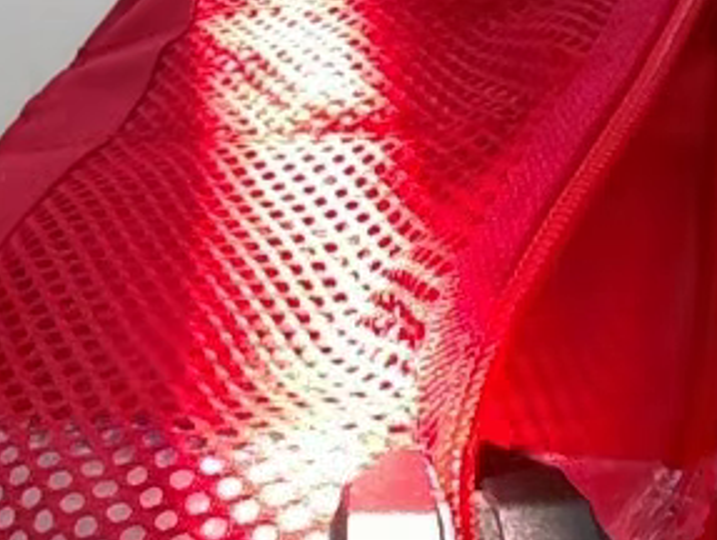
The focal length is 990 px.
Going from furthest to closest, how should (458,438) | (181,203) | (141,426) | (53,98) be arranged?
(53,98)
(181,203)
(141,426)
(458,438)

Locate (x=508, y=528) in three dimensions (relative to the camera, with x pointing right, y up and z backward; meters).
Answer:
(0.012, -0.020, -0.075)

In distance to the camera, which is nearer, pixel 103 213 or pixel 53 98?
pixel 103 213

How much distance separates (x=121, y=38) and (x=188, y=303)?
107 mm

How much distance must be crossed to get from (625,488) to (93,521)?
0.213 feet

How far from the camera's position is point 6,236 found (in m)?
0.17

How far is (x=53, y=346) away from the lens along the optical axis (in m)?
0.14

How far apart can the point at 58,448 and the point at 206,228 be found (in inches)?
1.91

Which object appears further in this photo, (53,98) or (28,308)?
(53,98)

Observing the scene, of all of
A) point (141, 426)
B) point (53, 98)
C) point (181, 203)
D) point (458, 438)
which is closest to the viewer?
point (458, 438)

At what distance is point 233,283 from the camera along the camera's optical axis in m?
0.15

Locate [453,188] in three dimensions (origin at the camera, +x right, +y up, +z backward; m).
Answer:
(0.015, 0.012, -0.157)

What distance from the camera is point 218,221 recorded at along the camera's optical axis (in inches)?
6.38

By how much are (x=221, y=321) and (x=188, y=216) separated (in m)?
0.03

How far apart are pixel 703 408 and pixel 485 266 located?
0.112 feet

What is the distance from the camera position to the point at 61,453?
0.413 ft

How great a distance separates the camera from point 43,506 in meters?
0.12

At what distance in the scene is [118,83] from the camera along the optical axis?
0.695 feet

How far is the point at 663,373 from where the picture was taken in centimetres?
13.0

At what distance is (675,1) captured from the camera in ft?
0.59

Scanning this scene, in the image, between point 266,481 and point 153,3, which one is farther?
point 153,3

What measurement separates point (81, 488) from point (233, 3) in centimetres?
13.3

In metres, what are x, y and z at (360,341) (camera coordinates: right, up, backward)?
(0.000, -0.010, -0.133)
